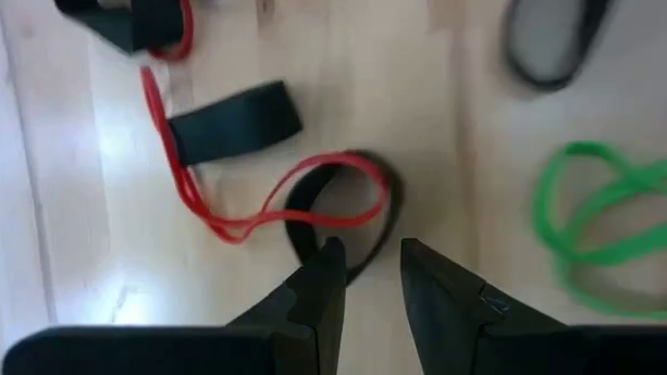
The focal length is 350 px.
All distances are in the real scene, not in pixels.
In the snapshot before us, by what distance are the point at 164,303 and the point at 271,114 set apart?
105 mm

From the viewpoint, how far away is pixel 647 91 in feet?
0.328

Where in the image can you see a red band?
(209, 214)

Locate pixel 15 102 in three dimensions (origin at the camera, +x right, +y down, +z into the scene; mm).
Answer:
(-159, -43, 179)

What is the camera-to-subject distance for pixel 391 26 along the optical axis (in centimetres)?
12.1

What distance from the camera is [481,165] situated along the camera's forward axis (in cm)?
11.6

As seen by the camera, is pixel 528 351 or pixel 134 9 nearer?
pixel 528 351

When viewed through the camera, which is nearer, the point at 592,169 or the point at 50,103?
the point at 592,169

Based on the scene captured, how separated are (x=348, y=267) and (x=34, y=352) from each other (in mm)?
105

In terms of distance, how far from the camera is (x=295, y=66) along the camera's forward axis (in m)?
0.132

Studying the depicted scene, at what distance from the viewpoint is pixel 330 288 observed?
0.072 meters

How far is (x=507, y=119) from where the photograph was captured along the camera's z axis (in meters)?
0.112

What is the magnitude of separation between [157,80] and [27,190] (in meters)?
0.099

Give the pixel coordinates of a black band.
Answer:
(341,214)

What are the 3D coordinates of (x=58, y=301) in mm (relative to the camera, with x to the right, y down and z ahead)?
(-143, 59, 184)

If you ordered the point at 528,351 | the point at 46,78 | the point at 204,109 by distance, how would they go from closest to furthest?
1. the point at 528,351
2. the point at 204,109
3. the point at 46,78

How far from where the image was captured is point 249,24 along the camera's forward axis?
136 millimetres

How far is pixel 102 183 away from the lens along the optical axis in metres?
0.167

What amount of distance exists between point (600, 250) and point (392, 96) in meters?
0.082
